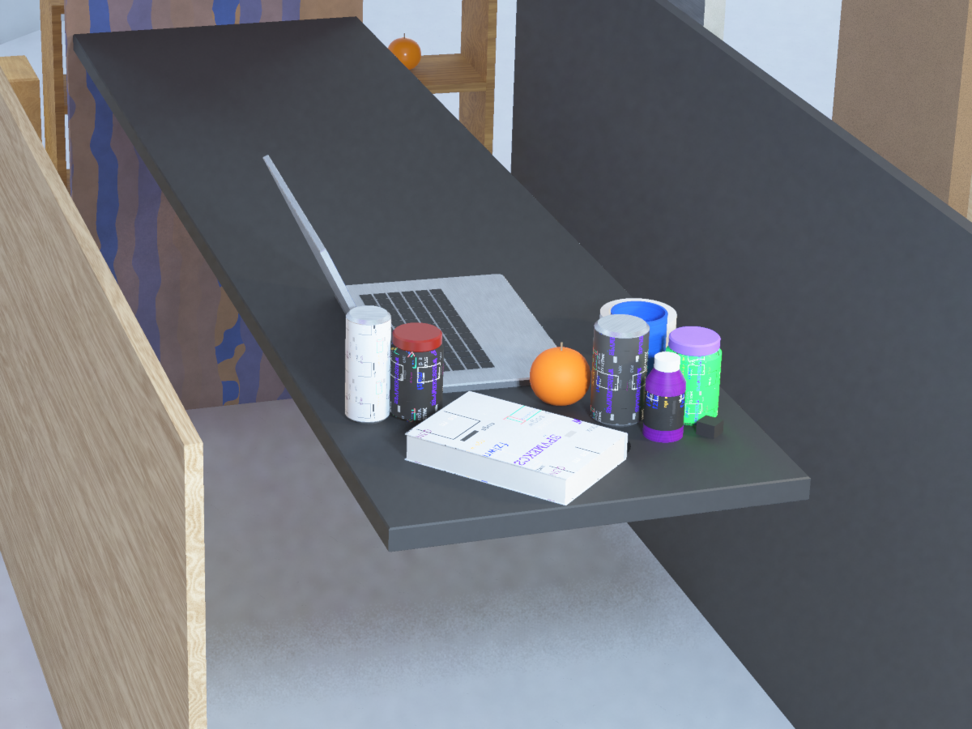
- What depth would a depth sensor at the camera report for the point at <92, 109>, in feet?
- 15.4ft
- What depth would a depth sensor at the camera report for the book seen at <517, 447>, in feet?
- 10.1ft
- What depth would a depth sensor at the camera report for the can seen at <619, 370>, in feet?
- 10.5ft
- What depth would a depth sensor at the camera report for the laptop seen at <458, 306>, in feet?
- 11.6ft
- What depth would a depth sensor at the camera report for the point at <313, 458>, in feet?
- 15.8ft
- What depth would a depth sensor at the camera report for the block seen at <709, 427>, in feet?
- 10.5ft
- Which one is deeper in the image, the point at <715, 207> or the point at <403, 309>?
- The point at <715, 207>
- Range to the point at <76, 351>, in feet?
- 11.4ft
